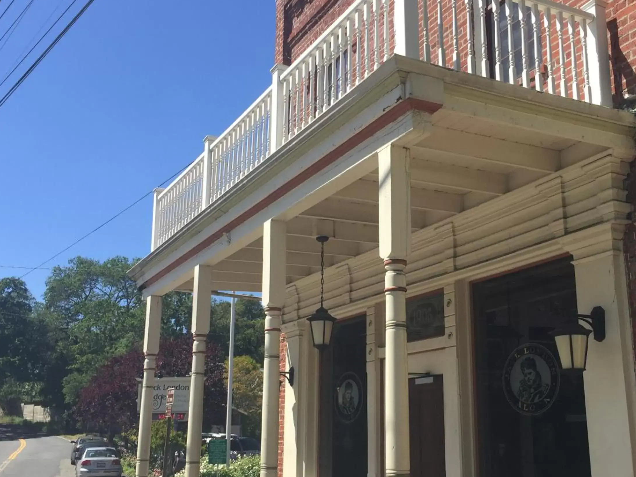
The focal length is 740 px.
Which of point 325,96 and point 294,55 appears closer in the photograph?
point 325,96

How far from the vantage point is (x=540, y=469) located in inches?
262

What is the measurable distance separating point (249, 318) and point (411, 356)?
200 ft

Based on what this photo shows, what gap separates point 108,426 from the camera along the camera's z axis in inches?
1549

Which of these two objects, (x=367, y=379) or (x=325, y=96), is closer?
(x=325, y=96)

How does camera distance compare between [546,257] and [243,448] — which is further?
[243,448]

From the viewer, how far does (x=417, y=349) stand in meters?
8.30

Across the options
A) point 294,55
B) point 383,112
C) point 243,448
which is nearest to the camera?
point 383,112

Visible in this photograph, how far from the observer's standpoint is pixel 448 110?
5.28 metres

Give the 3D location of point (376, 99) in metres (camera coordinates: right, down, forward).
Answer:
(0.43, -1.01, 5.44)

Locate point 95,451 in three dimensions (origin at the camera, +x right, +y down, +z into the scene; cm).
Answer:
(-864, 830, 2876)

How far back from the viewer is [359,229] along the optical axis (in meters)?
8.48

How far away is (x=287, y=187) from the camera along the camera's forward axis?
689 centimetres

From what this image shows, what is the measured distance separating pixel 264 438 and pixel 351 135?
289cm

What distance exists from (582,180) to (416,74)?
203cm

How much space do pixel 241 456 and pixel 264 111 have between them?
17.9 metres

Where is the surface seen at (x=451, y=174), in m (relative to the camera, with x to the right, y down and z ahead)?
(1.19, -0.57, 6.61)

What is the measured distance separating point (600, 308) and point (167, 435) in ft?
51.1

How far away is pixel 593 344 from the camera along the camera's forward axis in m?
5.93

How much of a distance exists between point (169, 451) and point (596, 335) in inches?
835

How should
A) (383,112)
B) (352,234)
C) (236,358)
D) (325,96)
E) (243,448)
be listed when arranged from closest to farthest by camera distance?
(383,112) → (325,96) → (352,234) → (243,448) → (236,358)

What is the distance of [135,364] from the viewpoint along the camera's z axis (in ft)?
111

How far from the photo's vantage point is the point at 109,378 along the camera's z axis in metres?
33.3
